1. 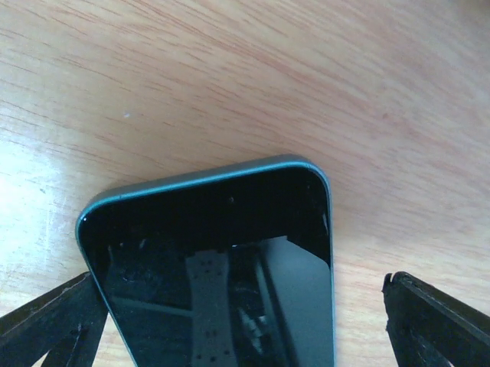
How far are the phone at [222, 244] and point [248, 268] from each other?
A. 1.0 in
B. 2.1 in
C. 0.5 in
C
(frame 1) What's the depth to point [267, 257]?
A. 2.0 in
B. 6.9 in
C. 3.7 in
C
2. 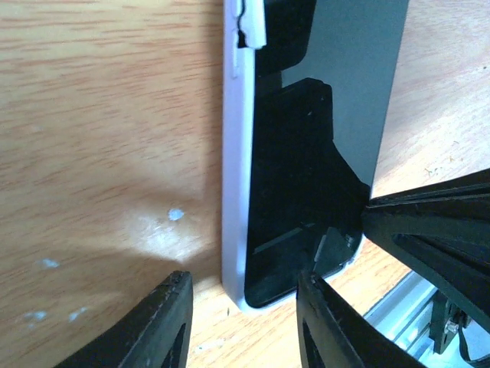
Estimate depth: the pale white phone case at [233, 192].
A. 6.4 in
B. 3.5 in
B
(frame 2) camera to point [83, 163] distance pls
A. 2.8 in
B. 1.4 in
A
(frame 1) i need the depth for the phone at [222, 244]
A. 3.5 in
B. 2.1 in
A
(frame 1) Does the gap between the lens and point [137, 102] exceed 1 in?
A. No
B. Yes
B
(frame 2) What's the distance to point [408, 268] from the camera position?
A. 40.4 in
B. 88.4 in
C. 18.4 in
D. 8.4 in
D
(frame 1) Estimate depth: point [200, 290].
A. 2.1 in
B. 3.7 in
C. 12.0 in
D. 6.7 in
B
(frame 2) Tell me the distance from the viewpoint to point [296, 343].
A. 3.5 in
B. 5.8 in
B
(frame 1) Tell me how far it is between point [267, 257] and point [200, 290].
0.9 in
